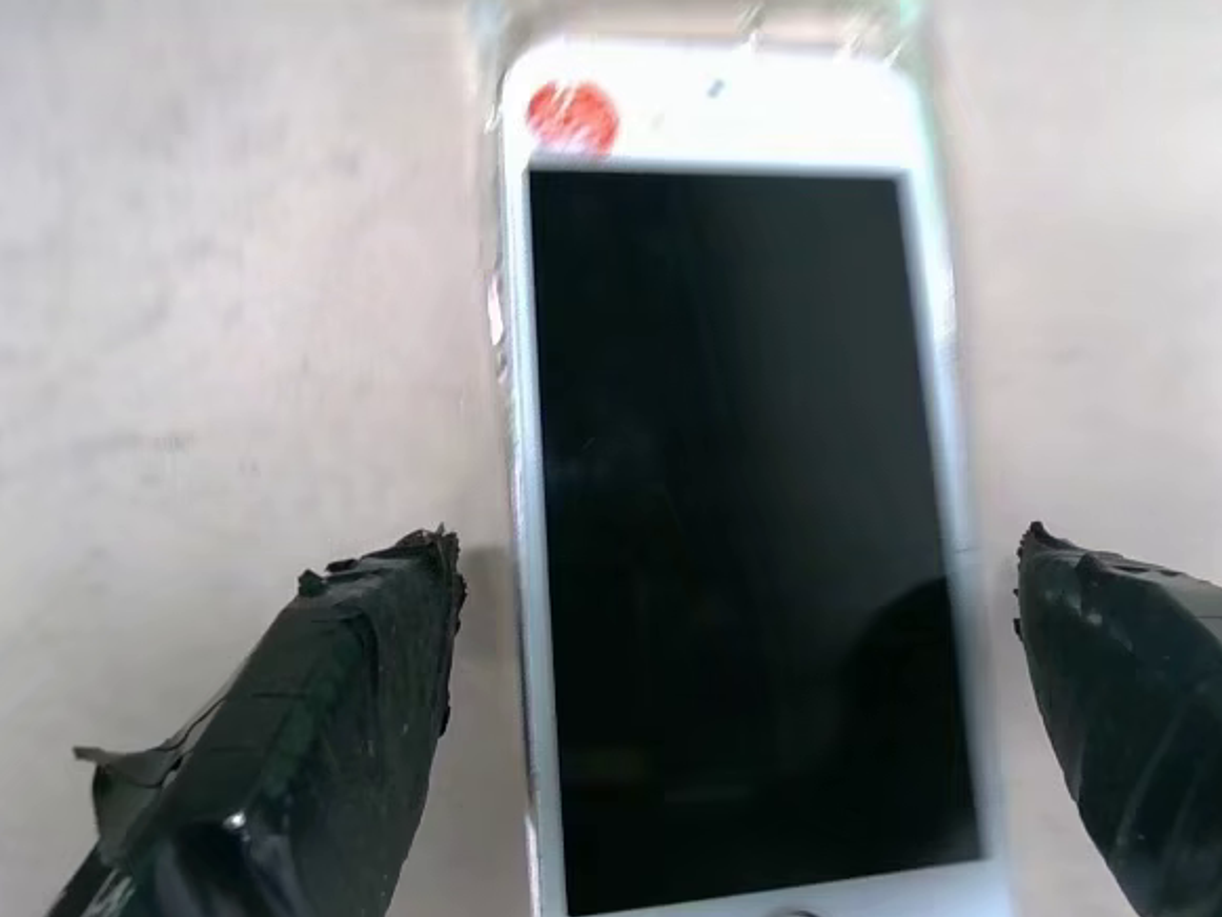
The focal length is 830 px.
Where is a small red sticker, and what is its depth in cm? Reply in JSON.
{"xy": [573, 116], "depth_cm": 10.8}
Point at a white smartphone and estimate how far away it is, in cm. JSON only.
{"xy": [802, 240], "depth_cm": 11.1}
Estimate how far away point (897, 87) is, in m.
0.119
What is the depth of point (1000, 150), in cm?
12.0
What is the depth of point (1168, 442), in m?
0.121
